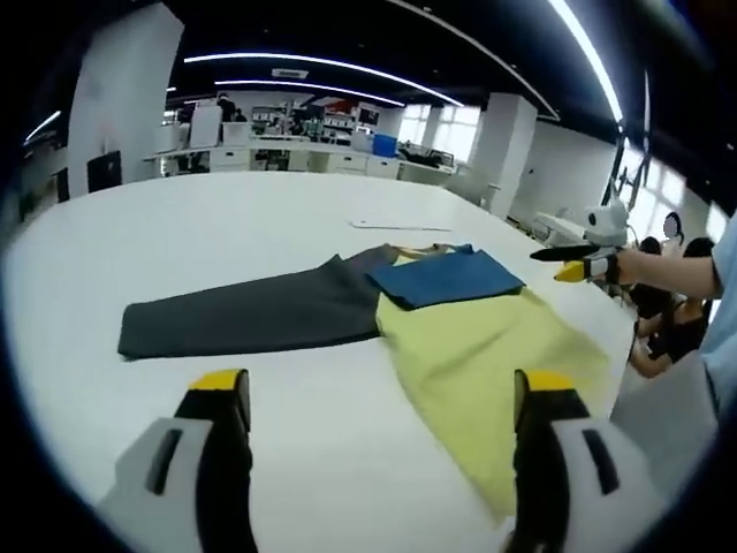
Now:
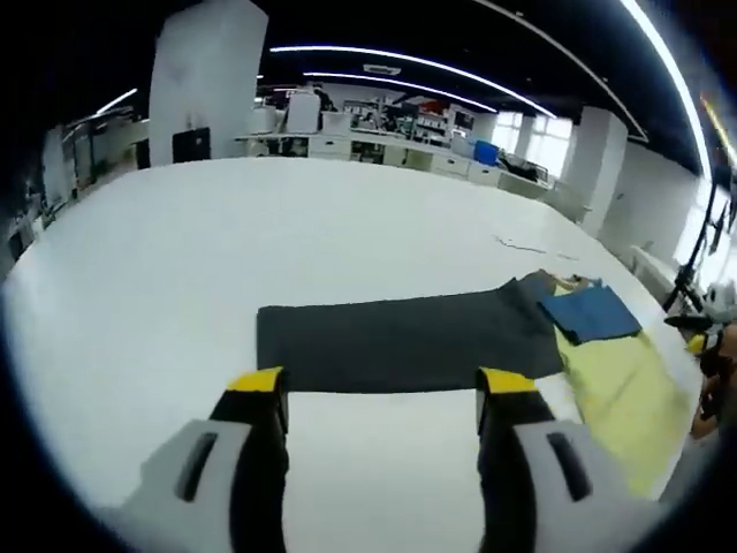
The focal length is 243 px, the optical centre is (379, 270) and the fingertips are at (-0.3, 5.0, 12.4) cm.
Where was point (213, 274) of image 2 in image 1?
[106, 288]
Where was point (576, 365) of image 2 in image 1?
[391, 328]
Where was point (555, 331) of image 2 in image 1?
[380, 298]
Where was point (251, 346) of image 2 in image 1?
[120, 337]
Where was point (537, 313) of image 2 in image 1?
[361, 284]
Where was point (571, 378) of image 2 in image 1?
[390, 341]
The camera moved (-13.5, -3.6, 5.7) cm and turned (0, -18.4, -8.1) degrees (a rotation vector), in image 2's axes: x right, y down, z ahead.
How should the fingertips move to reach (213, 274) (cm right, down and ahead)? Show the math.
Match in image 1: (106, 288)
Lens distortion: too large to triangulate
Estimated depth ≈ 26.3 cm
Right of the camera ≈ -21.7 cm
Down from the camera ≈ 0.5 cm
From the fingertips = (right, down, depth) − fingertips = (-21.7, 0.5, 26.3) − (-0.3, 5.0, 12.4) = (-21.4, -4.5, 13.9) cm
Between the fingers? no
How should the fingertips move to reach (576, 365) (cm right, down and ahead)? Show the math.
Match in image 1: (391, 328)
Lens distortion: too large to triangulate
Estimated depth ≈ 20.2 cm
Right of the camera ≈ 23.8 cm
Down from the camera ≈ 11.5 cm
From the fingertips = (right, down, depth) − fingertips = (23.8, 11.5, 20.2) − (-0.3, 5.0, 12.4) = (24.1, 6.5, 7.8) cm
Between the fingers? no
